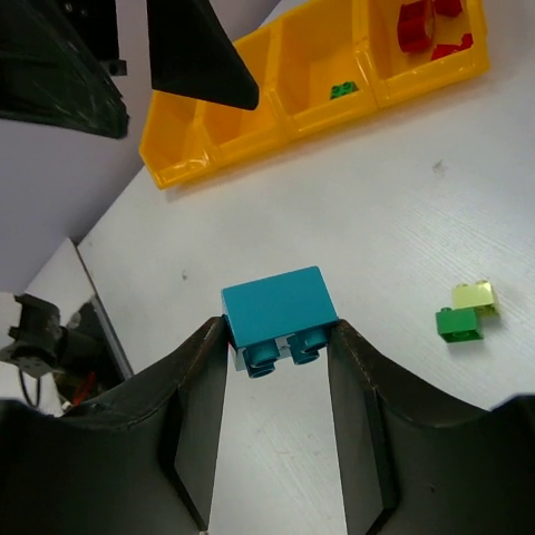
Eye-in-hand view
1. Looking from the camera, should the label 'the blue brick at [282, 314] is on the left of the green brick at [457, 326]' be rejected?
no
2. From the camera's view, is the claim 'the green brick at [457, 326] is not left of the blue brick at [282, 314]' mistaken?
no
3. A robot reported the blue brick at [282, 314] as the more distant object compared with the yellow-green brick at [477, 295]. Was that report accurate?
no
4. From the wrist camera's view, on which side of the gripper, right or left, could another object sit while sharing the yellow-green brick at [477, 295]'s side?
right
